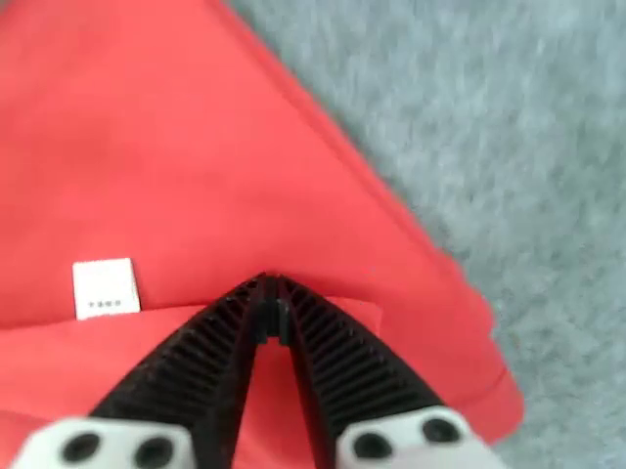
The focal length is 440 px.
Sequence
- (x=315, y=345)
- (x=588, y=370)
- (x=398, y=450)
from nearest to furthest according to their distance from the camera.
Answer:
(x=398, y=450)
(x=315, y=345)
(x=588, y=370)

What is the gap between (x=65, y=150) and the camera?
4.85 inches

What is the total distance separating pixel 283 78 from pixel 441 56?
0.156ft

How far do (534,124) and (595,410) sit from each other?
0.127m

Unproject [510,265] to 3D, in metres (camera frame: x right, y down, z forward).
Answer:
(0.070, 0.013, 0.156)

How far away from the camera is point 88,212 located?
12.9 cm

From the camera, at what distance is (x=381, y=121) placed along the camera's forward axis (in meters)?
0.136

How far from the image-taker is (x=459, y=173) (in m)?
0.144

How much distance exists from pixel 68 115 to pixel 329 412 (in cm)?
10.1

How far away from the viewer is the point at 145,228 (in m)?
0.131

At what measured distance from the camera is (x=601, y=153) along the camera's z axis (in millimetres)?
143

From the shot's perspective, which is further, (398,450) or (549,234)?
(549,234)

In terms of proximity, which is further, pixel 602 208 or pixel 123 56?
pixel 602 208

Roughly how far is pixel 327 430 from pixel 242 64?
9.1 centimetres

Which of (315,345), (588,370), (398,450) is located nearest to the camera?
(398,450)

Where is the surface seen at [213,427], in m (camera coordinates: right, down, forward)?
(-0.017, 0.036, 0.080)

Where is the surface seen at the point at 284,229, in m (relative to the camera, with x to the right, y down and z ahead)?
(-0.007, 0.000, 0.133)

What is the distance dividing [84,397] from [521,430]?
0.550ft

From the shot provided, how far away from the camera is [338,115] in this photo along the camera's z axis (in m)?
0.134

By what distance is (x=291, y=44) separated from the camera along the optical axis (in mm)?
126

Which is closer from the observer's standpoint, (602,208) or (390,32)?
(390,32)

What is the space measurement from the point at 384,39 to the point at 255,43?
37 mm

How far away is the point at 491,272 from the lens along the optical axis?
15.6cm
